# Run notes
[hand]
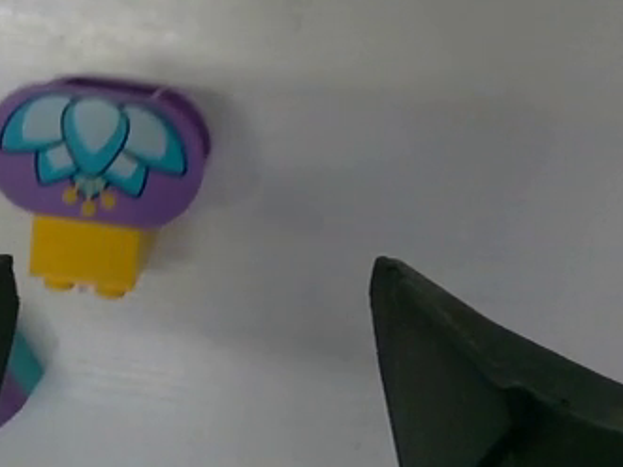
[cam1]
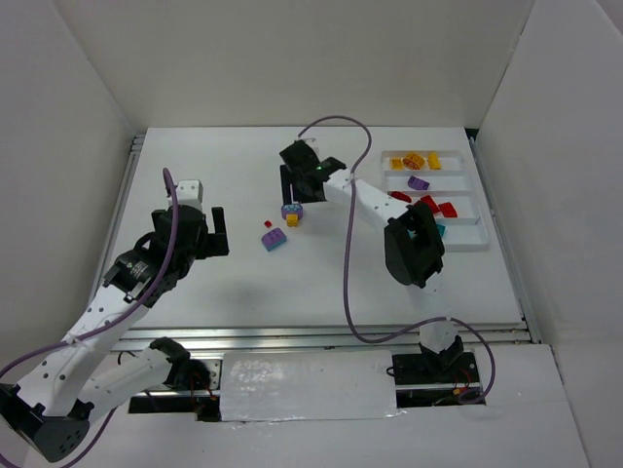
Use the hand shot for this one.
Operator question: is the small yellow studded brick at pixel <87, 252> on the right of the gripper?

No

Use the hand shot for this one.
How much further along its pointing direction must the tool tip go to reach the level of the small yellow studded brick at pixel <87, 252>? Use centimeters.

4.0 centimetres

